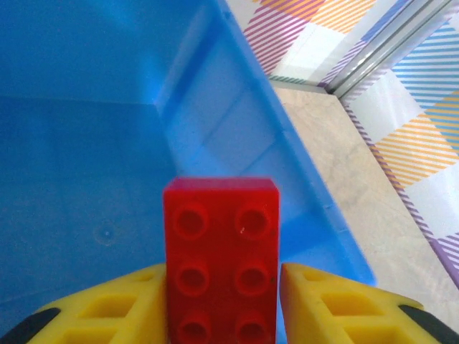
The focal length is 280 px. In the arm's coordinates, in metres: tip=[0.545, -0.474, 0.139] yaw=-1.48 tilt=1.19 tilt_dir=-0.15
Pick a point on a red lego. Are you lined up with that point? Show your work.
Red lego: pixel (221, 251)
Where the gripper would land if lowered straight down: (227, 279)
Error right in the picture ≈ -0.013 m
Error up in the picture ≈ -0.001 m
Picture right, in the arm's axes = (cos(yaw), sin(yaw)) = (cos(-1.48), sin(-1.48)) = (0.091, -0.996)
Picture up, in the arm's axes = (-sin(yaw), cos(yaw)) = (0.996, 0.091)
Move = error right × picture right + error up × picture up = -0.013 × (0.091, -0.996) + (-0.001) × (0.996, 0.091) = (-0.002, 0.013) m
Target = tip + move = (0.545, -0.474) + (-0.002, 0.013) = (0.543, -0.461) m
Length of the move = √((-0.002)² + 0.013²) = 0.013 m
Lined up (within 0.02 m)? 0.013 < 0.02, so yes
